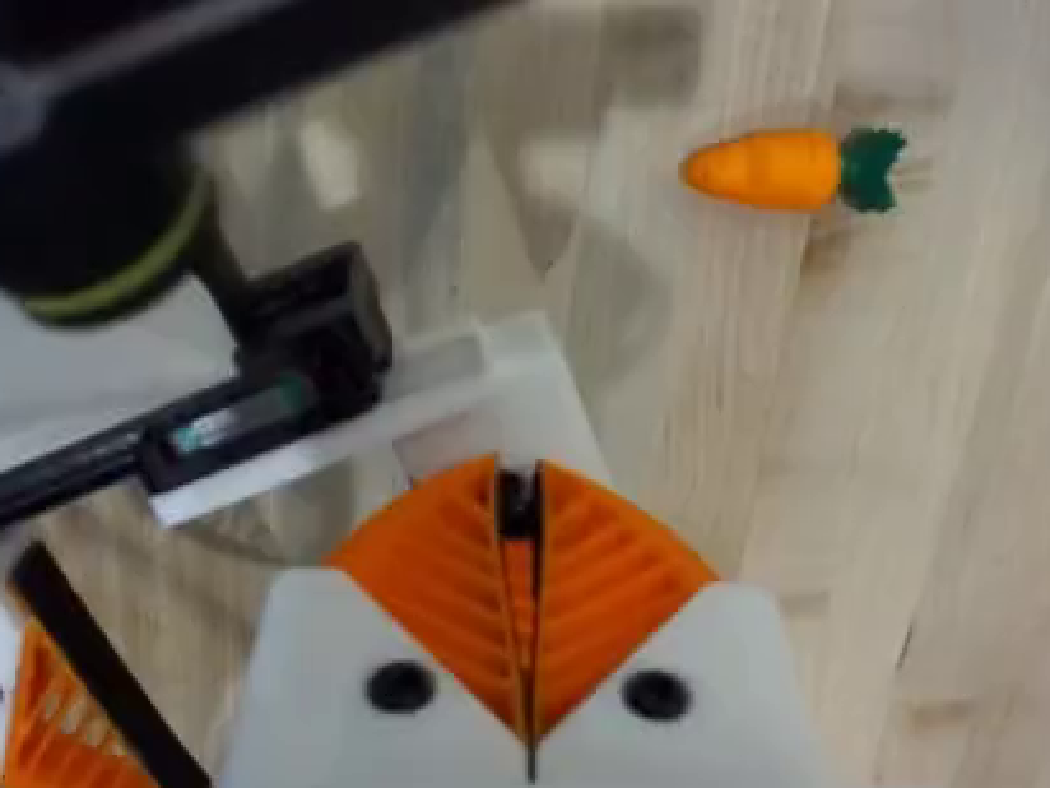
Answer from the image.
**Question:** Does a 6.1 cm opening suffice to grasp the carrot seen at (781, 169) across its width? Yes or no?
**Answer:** yes

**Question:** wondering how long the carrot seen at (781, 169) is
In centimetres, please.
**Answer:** About 7.2 cm, I think.

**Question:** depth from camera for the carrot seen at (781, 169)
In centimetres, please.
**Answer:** It's 33.3 cm away.

